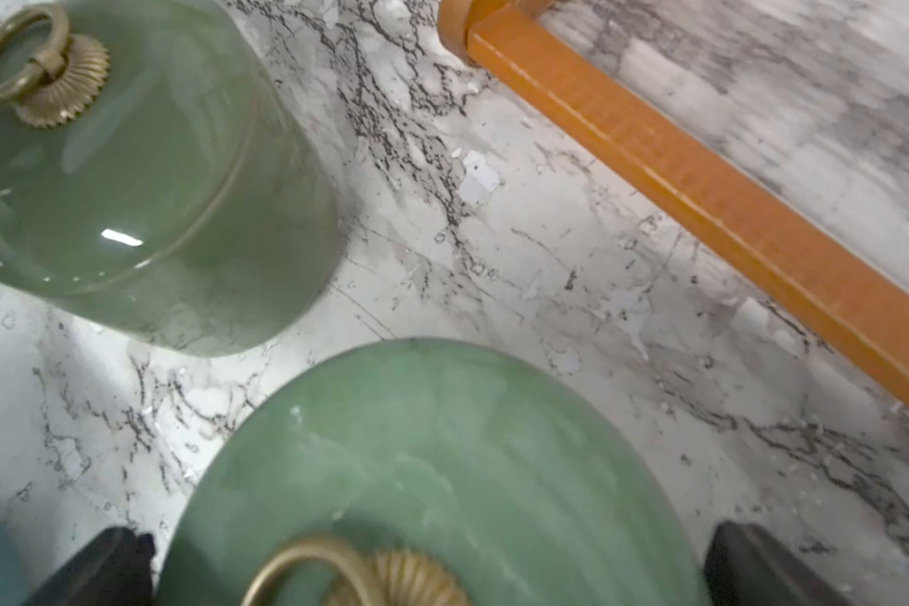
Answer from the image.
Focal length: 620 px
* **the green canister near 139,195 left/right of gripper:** Left.
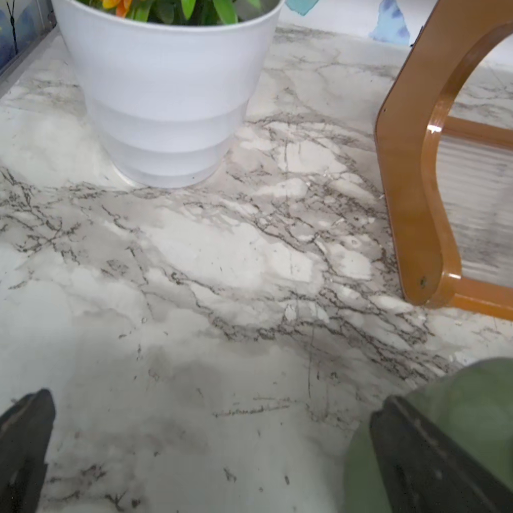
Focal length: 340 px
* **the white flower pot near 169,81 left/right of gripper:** Left.
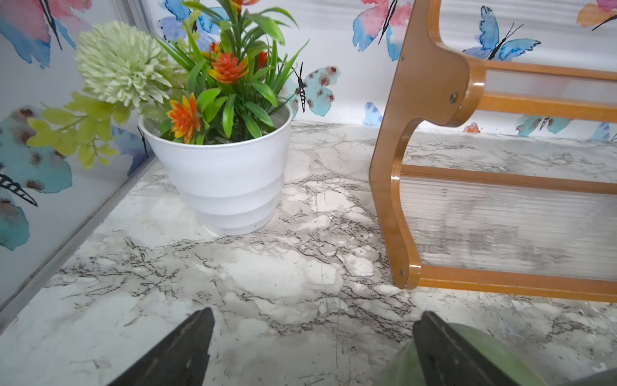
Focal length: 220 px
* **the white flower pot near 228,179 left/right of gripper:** Left.
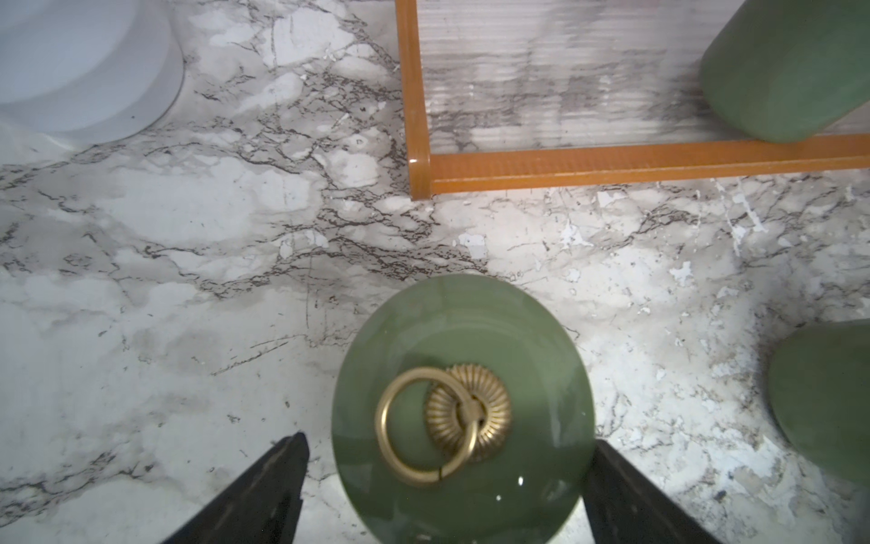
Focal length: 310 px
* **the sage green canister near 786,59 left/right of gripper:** Right.
